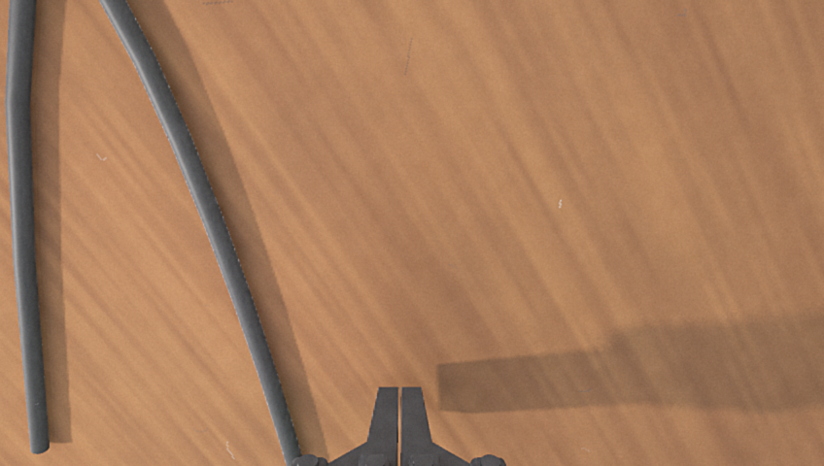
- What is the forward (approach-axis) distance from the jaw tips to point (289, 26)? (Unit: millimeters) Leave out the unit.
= 7
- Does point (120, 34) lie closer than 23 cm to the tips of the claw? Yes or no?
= Yes
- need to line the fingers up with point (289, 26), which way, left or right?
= left
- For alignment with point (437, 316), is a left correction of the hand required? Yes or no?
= No
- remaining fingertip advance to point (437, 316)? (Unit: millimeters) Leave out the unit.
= 7
